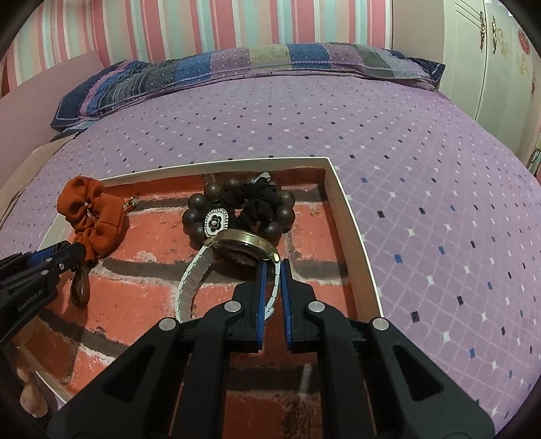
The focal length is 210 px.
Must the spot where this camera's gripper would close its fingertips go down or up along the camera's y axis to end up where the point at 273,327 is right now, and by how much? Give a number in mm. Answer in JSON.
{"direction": "down", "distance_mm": 35}

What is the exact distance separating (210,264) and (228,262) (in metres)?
0.017

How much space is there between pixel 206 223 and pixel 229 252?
3.4 cm

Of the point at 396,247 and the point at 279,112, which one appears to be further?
the point at 279,112

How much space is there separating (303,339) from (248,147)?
25.7 cm

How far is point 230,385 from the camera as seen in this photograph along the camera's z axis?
9.3 centimetres

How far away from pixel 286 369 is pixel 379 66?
1.085 metres

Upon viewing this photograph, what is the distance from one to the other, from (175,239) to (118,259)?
0.216 ft

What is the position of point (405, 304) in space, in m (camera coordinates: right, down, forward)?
(0.099, 0.065, 0.119)

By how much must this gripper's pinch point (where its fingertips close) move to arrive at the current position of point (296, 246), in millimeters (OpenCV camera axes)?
(20, -12, 34)

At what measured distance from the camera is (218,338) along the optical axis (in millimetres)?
60

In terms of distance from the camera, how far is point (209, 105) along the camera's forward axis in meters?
0.444

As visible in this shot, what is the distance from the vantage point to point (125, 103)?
70.6cm

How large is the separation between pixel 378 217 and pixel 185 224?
0.175 m

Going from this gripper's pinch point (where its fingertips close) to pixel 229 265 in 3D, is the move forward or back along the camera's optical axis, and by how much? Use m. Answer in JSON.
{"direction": "forward", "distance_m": 0.025}

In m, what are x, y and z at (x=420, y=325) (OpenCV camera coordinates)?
(0.108, 0.079, 0.105)

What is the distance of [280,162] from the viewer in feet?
0.642

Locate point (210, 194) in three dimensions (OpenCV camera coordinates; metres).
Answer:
(-0.053, -0.018, 0.183)

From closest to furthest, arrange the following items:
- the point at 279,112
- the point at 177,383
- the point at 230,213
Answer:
the point at 177,383 < the point at 230,213 < the point at 279,112

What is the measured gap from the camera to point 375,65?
2.211ft

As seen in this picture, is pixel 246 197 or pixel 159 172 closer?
pixel 246 197

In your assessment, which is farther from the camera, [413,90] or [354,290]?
[413,90]

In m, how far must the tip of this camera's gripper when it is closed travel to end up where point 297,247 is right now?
0.041

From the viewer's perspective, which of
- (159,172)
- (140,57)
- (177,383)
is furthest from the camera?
(140,57)

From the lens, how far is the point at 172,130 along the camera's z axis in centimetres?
35.4

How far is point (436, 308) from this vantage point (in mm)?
110

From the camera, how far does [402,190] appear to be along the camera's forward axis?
200 millimetres
